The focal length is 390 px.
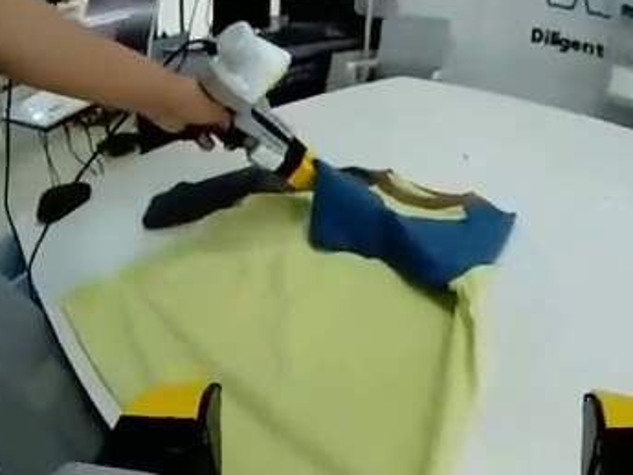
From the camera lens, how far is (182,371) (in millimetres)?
264

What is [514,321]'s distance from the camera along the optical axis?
0.28 metres

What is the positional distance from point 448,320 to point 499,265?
0.10m

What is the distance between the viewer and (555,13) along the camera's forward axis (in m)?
1.90

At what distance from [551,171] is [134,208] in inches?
24.82

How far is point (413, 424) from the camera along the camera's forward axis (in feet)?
0.72

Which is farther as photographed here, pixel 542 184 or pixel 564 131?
pixel 564 131

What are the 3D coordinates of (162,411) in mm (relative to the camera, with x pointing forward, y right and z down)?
(90, -43, 46)

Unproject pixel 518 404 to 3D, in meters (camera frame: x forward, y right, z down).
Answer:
(0.220, 0.131, 0.117)

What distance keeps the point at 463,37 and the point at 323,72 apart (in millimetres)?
985

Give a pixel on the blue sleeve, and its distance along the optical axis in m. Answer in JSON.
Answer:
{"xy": [406, 230], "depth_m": 0.350}

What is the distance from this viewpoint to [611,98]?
1.50m

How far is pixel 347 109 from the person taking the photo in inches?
33.07

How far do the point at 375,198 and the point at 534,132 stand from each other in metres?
0.54

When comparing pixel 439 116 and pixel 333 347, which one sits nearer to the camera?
pixel 333 347

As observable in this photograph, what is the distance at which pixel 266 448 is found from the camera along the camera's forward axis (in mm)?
212

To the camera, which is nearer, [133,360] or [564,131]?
[133,360]

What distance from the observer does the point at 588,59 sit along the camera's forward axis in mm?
1892
